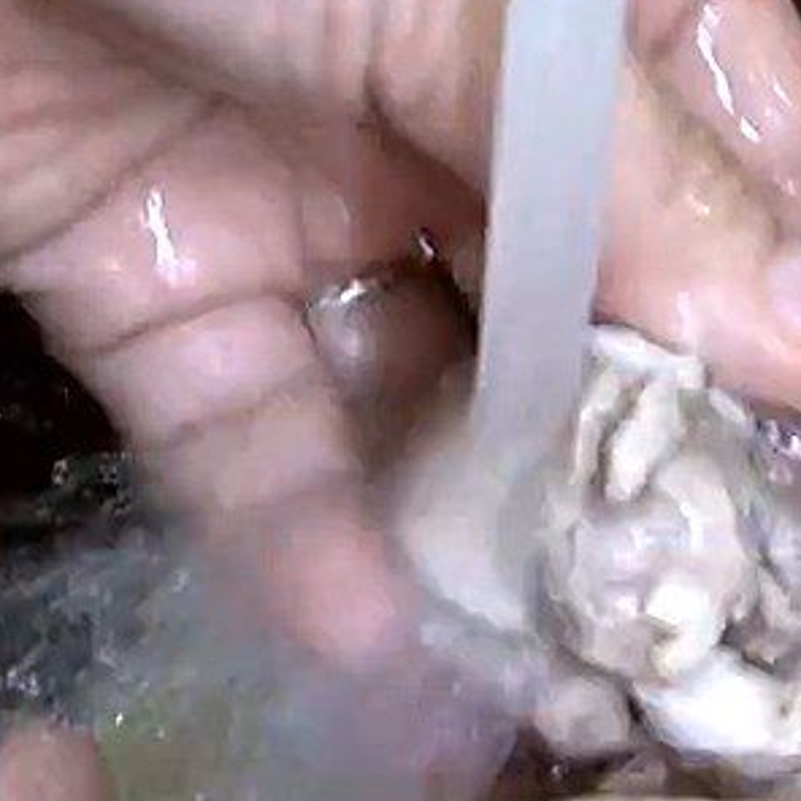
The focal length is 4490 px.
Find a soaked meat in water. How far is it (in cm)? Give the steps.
Location: (664, 588)
Endpoints: (599, 334), (772, 788)
Size in the image = √((772 - 599)² + (788 - 334)²) = 486 px
Actual size ≈ 6.0 cm
Distance = focal length × actual size / size in the image = 4490 × 6.0 / 486 = 55.4 cm
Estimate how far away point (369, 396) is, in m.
0.643
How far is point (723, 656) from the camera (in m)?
0.553
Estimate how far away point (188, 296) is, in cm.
64.6
